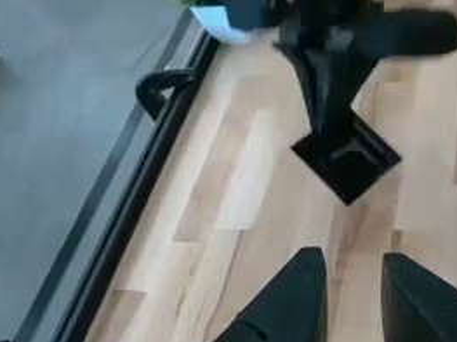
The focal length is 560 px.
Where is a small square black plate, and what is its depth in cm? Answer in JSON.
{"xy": [348, 165], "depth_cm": 44.6}
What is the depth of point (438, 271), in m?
0.425
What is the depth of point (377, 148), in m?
0.450
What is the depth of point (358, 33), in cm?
35.3
